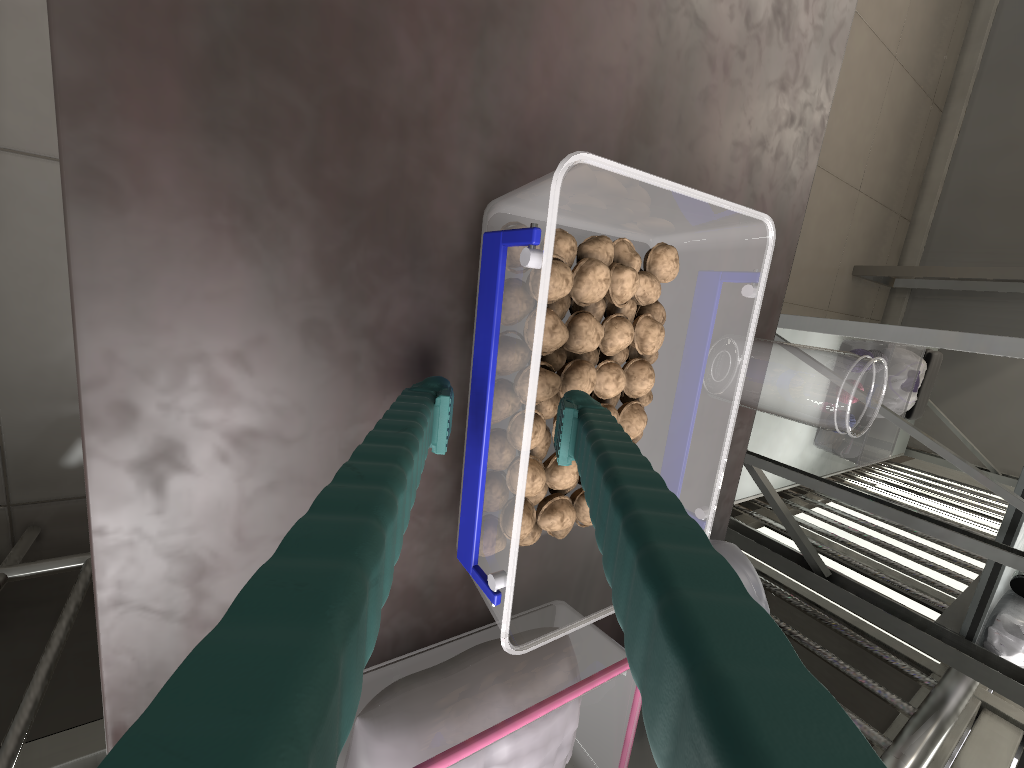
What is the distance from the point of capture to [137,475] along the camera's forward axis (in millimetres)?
258

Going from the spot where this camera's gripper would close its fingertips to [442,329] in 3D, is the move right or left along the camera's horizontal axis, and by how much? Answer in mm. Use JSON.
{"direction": "left", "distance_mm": 49}

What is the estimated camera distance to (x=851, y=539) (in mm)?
1403

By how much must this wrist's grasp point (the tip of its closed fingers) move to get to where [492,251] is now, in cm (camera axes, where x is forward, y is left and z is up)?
(-1.8, 0.8, 11.1)

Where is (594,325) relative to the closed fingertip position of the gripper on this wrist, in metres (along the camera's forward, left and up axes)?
(0.051, -0.072, 0.072)

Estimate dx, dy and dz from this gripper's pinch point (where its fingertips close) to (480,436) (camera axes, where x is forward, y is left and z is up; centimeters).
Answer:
(0.4, 1.7, -1.3)

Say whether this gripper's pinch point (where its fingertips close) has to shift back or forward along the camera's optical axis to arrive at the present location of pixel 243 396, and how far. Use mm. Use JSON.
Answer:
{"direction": "back", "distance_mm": 24}

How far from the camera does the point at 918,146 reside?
8.026 feet

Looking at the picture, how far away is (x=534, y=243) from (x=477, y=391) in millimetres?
111

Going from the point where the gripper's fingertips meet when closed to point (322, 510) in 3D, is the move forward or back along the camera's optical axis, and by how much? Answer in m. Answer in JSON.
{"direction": "back", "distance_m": 0.189}

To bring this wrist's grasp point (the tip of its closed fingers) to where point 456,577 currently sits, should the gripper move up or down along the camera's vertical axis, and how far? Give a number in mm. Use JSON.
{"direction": "down", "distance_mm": 157}

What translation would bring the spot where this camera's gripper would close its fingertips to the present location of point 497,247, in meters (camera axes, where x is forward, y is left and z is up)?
(-0.023, 0.004, 0.112)

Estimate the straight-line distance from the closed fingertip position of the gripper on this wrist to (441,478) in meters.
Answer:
0.106

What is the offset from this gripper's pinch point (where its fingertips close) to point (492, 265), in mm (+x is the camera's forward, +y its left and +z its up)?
(-17, 8, 102)

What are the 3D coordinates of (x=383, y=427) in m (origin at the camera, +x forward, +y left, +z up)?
(0.193, 0.057, -0.019)

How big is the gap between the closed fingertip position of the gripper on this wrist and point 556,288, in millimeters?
104

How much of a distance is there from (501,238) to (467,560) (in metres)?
0.235

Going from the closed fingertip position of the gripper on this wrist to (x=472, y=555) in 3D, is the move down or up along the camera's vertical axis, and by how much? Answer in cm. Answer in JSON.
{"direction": "down", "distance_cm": 10.4}

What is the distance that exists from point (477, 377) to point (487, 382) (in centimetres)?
1.4

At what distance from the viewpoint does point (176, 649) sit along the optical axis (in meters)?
0.292
